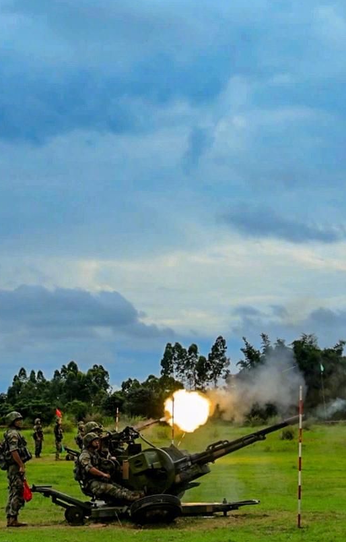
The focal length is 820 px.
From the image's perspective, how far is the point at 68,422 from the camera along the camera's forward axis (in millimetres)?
70785

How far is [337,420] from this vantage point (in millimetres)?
32462

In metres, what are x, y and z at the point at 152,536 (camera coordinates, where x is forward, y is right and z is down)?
(16.71, -0.42, 5.39)

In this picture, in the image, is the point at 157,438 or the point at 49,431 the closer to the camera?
the point at 157,438

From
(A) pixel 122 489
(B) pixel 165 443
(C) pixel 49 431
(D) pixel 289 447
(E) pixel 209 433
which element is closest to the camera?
(A) pixel 122 489

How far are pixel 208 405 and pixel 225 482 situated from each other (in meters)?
6.00

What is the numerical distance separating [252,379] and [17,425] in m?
8.74

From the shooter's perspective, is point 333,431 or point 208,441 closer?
point 208,441

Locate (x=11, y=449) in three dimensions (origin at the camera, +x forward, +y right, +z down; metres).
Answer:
(19.32, -3.79, 4.19)

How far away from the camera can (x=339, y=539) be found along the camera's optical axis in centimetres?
1506

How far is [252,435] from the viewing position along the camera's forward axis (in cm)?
2080

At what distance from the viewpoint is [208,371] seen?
42.9 m

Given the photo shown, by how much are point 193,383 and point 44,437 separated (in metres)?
30.6

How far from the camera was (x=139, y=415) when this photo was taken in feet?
135

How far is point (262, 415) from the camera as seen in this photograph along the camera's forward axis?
2681cm

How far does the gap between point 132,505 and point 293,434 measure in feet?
111

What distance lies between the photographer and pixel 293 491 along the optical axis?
25.4 metres

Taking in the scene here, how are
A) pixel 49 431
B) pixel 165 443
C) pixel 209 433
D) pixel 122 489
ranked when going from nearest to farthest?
pixel 122 489 < pixel 209 433 < pixel 165 443 < pixel 49 431

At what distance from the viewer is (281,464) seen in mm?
37081

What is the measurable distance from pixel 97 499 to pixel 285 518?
4.50 metres

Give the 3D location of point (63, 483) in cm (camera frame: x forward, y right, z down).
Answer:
(3056, -406, 786)

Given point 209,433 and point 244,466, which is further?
point 244,466

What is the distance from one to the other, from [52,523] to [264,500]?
6.40 m
